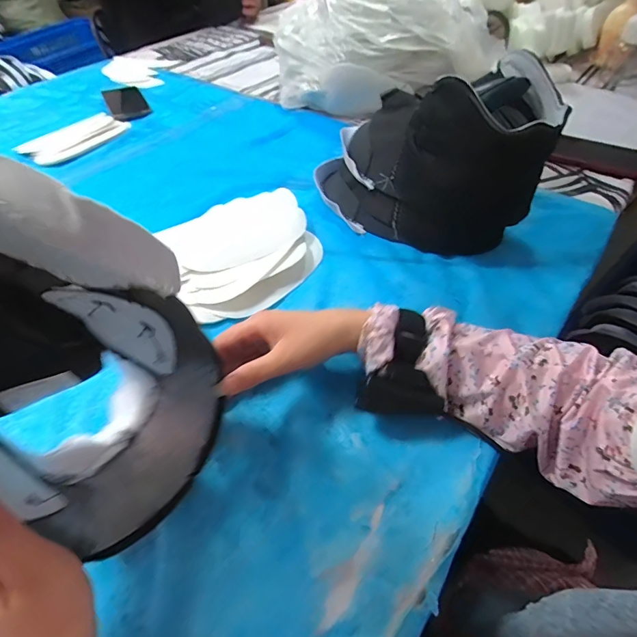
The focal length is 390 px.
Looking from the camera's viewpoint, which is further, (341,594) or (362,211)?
(362,211)

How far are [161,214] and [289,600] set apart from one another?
0.49 m

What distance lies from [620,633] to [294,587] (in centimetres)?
19.1

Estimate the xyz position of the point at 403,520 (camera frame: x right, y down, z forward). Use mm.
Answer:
(66, 157, 304)

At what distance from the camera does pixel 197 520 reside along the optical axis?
30.2 centimetres

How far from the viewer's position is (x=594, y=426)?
291mm

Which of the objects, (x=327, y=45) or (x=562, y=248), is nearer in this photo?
(x=562, y=248)

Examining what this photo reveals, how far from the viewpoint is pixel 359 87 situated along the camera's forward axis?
2.189 ft

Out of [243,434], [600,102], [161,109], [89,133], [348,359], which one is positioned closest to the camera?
[243,434]

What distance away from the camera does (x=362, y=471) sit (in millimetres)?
328

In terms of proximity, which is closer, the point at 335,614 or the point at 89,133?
the point at 335,614

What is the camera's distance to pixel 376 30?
25.98 inches

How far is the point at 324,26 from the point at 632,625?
81.4 centimetres

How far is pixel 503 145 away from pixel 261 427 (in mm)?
344

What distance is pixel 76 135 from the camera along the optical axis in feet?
2.29

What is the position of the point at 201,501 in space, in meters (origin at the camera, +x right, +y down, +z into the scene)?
(-0.093, 0.145, 0.310)

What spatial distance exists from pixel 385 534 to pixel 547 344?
0.658 ft

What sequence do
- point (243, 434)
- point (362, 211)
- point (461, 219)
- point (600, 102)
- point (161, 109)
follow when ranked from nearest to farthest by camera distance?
point (243, 434), point (461, 219), point (362, 211), point (600, 102), point (161, 109)

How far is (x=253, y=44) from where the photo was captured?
39.10 inches

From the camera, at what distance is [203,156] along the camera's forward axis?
2.166 feet

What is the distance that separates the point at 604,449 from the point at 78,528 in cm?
36.2

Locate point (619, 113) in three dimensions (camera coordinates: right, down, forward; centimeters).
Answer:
(45.9, -31.3, 59.4)

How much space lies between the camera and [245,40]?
101.1 centimetres
